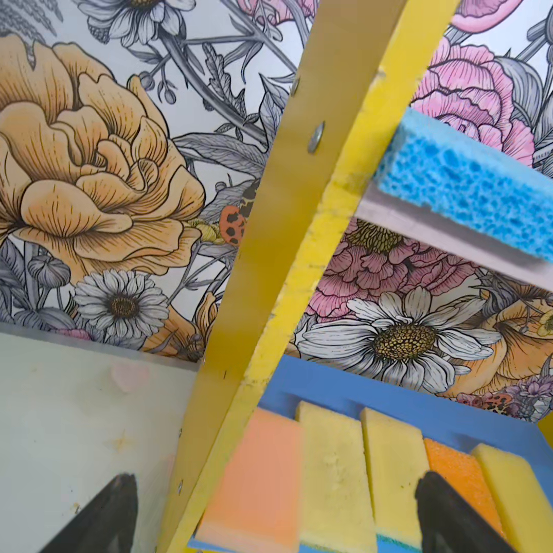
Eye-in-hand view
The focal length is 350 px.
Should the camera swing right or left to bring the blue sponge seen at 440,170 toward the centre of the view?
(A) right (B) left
A
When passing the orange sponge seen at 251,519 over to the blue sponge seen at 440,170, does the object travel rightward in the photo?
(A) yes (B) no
A
